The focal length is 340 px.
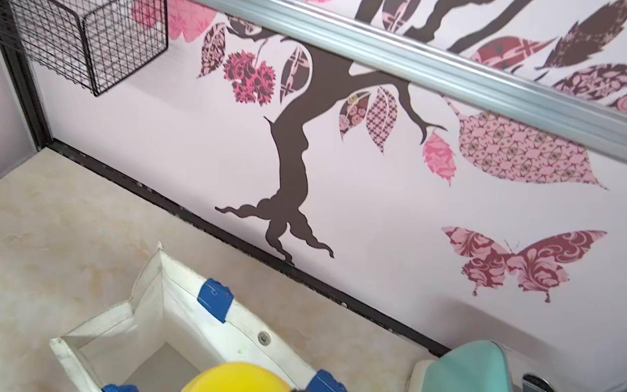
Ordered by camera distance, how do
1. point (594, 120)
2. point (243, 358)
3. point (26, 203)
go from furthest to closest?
1. point (26, 203)
2. point (594, 120)
3. point (243, 358)

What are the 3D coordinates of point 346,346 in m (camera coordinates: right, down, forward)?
(0.052, 0.247, 0.613)

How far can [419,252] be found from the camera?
62.2 cm

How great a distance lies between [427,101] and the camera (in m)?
0.475

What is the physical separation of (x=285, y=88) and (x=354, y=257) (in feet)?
1.049

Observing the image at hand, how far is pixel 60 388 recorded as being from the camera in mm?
415

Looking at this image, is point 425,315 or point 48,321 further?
point 425,315

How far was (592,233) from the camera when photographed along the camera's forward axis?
526 mm

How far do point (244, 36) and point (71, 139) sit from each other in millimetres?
514

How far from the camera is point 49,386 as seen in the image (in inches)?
16.19

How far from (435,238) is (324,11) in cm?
36.2

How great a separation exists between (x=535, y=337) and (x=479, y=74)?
468 millimetres

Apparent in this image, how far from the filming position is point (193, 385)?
0.079 meters

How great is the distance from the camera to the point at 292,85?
505mm

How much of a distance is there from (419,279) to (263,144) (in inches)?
14.01

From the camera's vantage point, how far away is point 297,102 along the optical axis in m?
0.519

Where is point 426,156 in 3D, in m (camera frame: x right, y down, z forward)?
(0.145, -0.049, 0.519)

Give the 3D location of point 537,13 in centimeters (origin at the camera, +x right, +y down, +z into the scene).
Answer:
(20.6, -16.1, 39.5)

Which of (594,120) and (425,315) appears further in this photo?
(425,315)

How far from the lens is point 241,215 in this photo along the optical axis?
26.95 inches

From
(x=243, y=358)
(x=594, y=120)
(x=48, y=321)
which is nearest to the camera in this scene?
(x=243, y=358)

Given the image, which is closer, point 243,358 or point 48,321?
point 243,358

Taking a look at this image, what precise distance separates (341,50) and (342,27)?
23 millimetres
